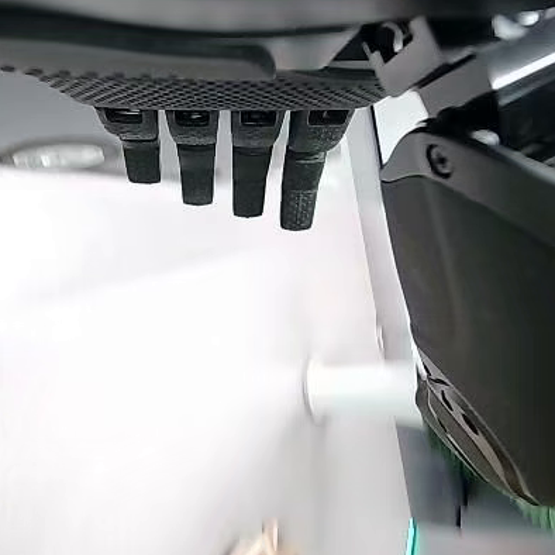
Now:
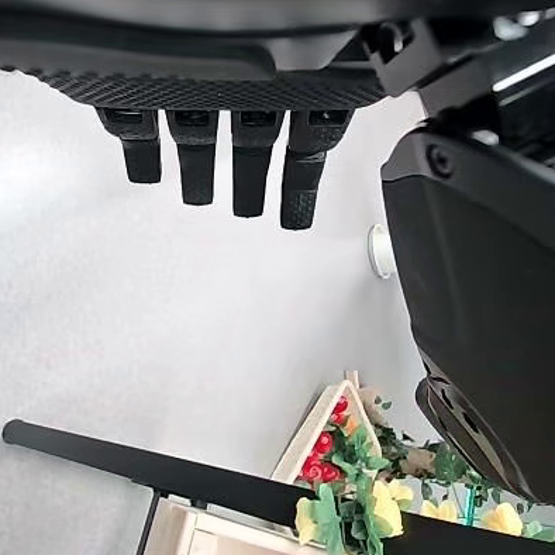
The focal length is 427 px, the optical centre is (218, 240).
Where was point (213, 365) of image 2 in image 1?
[113, 507]
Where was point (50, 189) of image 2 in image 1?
out of view
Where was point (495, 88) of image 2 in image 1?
on the gripper
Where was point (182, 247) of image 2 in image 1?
[104, 362]
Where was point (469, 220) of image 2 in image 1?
on the gripper
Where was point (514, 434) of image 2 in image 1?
on the gripper
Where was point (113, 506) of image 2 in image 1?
out of view
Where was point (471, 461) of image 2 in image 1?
on the gripper
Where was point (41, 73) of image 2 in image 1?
on the gripper
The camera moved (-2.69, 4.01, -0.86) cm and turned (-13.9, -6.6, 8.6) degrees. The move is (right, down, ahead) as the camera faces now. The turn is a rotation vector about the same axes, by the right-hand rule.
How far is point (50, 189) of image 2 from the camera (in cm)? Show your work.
Match in image 1: out of view, so can't triangulate
Depth by eye ≈ 68.0 cm
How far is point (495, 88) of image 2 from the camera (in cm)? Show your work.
Match in image 1: it moves with the camera, so can't triangulate
Depth by eye ≈ 5.3 cm
